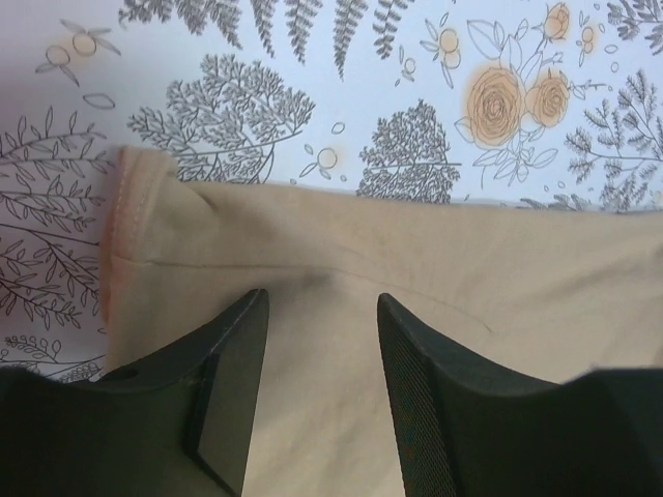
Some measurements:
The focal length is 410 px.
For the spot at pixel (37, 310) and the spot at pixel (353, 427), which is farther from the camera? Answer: The spot at pixel (353, 427).
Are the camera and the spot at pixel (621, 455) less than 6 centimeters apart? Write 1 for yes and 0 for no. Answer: 1
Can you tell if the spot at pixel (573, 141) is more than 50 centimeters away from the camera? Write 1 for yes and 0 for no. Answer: 0
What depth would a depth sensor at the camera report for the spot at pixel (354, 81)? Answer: 17.2 centimeters.
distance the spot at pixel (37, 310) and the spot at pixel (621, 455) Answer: 16.8 centimeters.
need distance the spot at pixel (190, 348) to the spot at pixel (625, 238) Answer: 30.6 centimeters.
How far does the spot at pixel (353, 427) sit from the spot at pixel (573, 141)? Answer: 20.6 centimeters.
